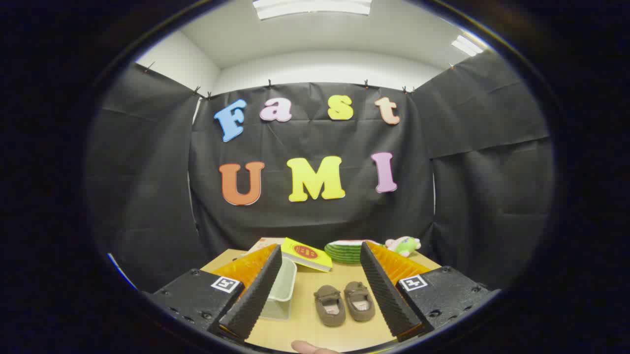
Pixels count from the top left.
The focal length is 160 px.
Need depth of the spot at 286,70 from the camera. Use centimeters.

115 cm

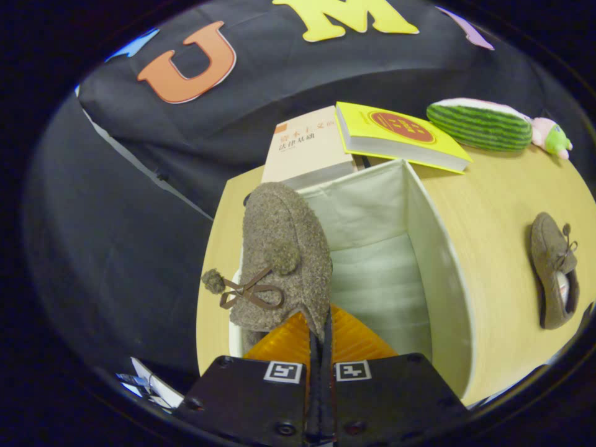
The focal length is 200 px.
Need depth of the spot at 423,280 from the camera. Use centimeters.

23 cm

